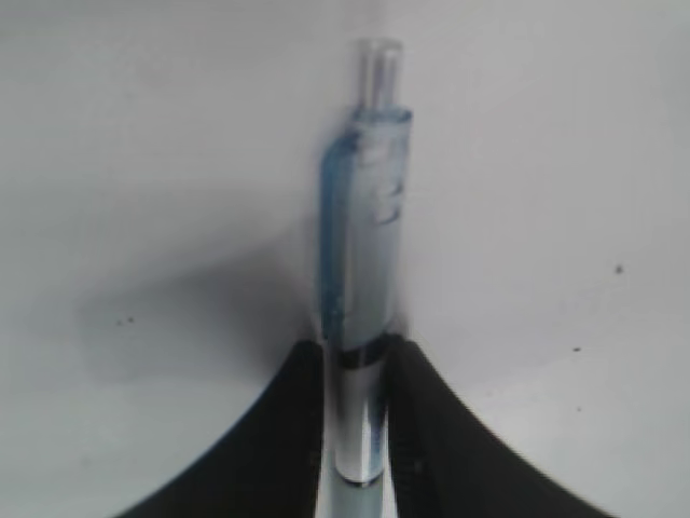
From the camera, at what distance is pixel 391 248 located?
0.10m

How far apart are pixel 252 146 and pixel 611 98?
6.6cm

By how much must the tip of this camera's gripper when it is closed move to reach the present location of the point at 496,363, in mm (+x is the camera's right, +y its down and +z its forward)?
(33, -3, 3)

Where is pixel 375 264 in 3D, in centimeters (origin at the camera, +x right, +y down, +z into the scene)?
(0.6, 0.5, 10.2)

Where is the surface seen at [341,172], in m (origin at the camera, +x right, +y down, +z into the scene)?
(-0.001, -0.012, 0.095)

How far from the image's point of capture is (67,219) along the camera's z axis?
0.10m

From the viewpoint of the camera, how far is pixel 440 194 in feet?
0.34

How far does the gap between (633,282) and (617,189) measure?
0.079 feet

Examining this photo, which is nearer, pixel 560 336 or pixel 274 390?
pixel 274 390

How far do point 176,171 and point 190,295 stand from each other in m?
0.03

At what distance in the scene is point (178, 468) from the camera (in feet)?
0.41

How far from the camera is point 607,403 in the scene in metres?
0.13

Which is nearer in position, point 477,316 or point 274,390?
point 274,390

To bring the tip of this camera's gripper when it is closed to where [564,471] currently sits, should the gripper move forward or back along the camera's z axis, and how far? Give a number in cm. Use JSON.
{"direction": "forward", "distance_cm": 2.3}

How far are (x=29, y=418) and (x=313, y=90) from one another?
9.1cm

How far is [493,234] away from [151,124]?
0.223 ft

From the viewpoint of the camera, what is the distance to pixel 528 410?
0.433 ft

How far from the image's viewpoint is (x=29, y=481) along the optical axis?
0.399 ft

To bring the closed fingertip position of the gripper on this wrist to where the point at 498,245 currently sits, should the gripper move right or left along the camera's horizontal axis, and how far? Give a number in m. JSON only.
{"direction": "right", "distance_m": 0.029}

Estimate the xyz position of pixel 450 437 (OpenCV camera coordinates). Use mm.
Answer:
(16, 30, 80)

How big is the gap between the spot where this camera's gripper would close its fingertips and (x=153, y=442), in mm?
48

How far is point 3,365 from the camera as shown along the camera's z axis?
10.7cm

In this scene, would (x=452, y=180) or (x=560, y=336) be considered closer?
(x=452, y=180)

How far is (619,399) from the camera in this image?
5.29 inches

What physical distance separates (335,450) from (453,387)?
3.1cm
